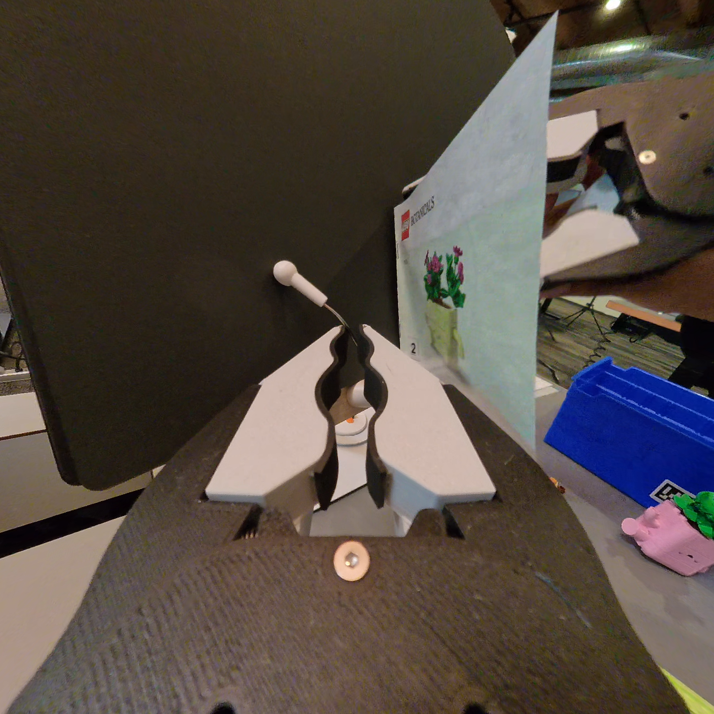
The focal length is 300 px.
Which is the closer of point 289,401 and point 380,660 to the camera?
point 380,660

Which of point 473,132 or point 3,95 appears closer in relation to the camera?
point 3,95

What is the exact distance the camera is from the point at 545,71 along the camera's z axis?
0.268 feet

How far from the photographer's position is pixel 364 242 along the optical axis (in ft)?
0.570

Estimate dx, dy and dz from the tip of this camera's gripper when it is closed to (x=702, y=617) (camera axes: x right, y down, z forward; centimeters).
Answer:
(28.6, 23.0, 9.5)

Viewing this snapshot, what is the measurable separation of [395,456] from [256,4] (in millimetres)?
183

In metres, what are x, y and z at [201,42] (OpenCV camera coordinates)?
(-0.057, -0.115, 0.110)

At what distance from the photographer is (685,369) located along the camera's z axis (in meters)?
1.282

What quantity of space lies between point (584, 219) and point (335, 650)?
0.185 metres

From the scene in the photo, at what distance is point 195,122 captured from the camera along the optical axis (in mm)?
110

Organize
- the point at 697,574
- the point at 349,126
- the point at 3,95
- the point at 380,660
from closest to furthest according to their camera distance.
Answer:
the point at 380,660 < the point at 3,95 < the point at 349,126 < the point at 697,574

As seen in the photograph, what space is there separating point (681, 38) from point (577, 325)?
3043 millimetres

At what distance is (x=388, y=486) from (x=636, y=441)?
1.362ft

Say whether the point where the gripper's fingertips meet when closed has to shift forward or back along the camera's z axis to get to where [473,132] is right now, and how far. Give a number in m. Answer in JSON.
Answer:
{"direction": "back", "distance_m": 0.041}

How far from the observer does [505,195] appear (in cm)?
10.0

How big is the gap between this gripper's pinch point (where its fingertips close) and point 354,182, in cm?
8.3

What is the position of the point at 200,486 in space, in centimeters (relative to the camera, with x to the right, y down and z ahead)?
(-3.4, 2.8, 6.5)

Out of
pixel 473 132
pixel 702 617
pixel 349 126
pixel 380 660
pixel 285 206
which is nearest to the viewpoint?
pixel 380 660

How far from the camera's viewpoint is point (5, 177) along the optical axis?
0.269ft

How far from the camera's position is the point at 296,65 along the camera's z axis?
0.136 metres

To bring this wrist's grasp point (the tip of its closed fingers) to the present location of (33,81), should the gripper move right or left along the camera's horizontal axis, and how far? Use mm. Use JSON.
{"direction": "left", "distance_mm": 90}

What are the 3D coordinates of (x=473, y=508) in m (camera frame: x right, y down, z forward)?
(0.024, 0.031, 0.062)

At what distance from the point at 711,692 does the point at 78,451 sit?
39.7cm

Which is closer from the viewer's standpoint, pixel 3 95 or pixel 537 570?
pixel 537 570

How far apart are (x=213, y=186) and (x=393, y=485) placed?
12.3 cm

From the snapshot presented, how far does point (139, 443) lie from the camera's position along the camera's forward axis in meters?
0.101

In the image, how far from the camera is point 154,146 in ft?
0.335
